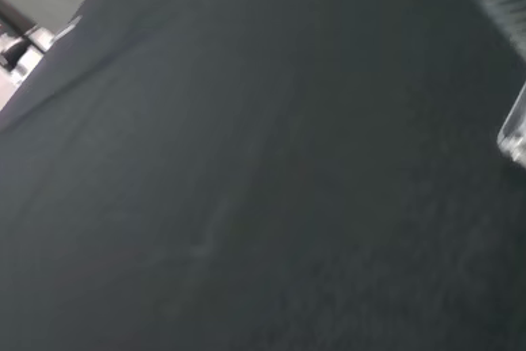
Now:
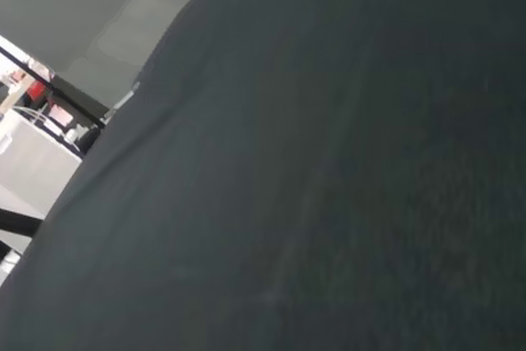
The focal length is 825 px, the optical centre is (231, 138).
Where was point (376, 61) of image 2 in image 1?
[309, 52]
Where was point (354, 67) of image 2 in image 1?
[289, 53]
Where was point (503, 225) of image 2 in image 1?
[394, 224]
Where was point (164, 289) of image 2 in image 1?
[100, 233]
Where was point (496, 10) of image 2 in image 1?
[414, 29]
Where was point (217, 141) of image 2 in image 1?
[157, 98]
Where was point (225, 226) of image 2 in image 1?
[161, 184]
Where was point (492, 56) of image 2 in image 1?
[405, 72]
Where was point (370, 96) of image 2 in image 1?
[301, 86]
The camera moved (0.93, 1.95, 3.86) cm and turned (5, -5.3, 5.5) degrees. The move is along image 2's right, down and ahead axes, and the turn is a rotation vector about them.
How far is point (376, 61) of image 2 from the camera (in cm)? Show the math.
Match in image 1: (309, 52)
Lens distortion: small
With the camera's turn undone = (309, 52) rotated by (-5, 5.3, -5.5) degrees = (381, 113)
Shift in y = 113 - 61 = 52 px
Pixels from centre = 113 - 138 = -25 px
Depth = (focal length · move down - pixels from centre · move ahead) / shift = (825 · 1.95 - (-25) · 3.86) / 52 = (1608.75 - (-96.5)) / 52 = 1705.25 / 52 = 32.8 cm
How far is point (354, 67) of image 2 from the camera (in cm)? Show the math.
Match in image 1: (289, 53)
Lens distortion: small
With the camera's turn undone = (289, 53) rotated by (-5, 5.3, -5.5) degrees = (361, 116)
Shift in y = 116 - 67 = 49 px
Pixels from centre = 116 - 138 = -22 px
Depth = (focal length · move down - pixels from centre · move ahead) / shift = (825 · 1.95 - (-22) · 3.86) / 49 = (1608.75 - (-84.92)) / 49 = 1693.67 / 49 = 34.6 cm
